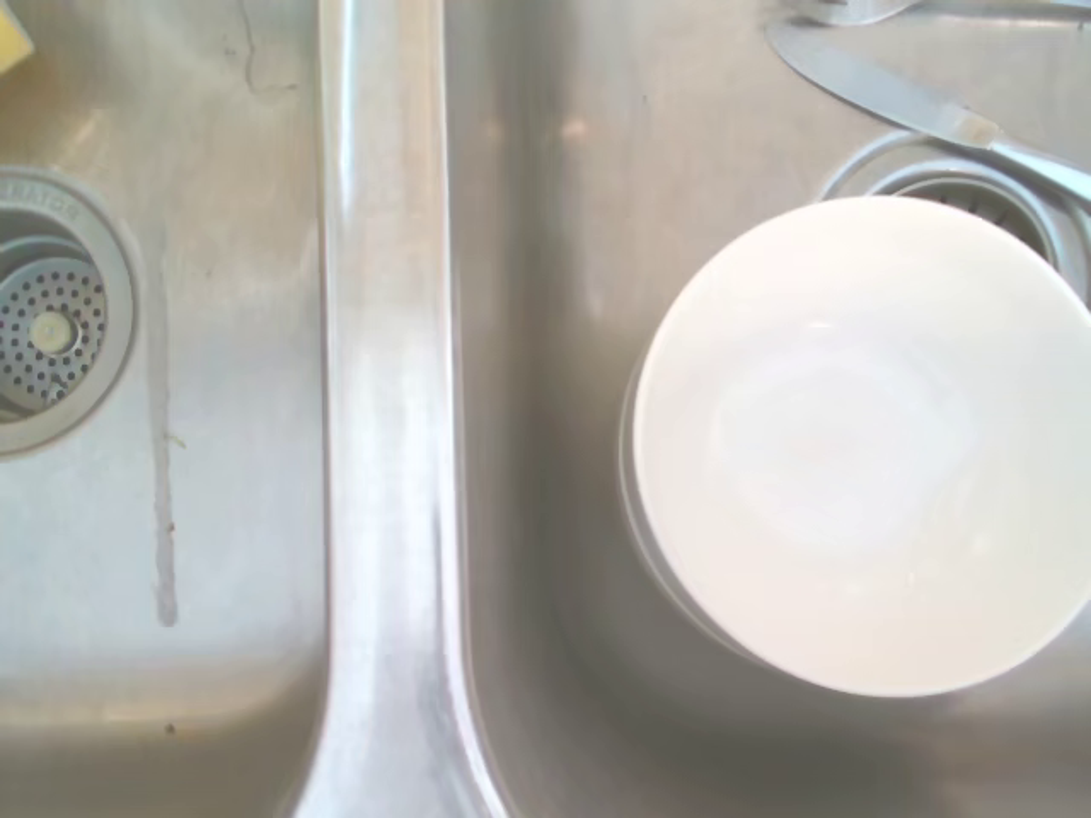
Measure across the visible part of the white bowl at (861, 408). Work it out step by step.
Physical size ≈ 15.0 cm
Edge pixels: (860, 200), (860, 692)
Size in pixels = 692 − 200 = 492 px
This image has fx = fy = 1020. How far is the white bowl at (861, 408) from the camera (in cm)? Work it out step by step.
Depth = focal length × physical size ÷ size in pixels = 1020 × 15.0 ÷ 492 = 31.1 cm
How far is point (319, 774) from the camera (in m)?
0.223
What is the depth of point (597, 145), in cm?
42.9
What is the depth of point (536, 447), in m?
0.407
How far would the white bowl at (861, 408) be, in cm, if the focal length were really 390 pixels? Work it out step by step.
Depth = focal length × physical size ÷ size in pixels = 390 × 15.0 ÷ 492 = 11.9 cm
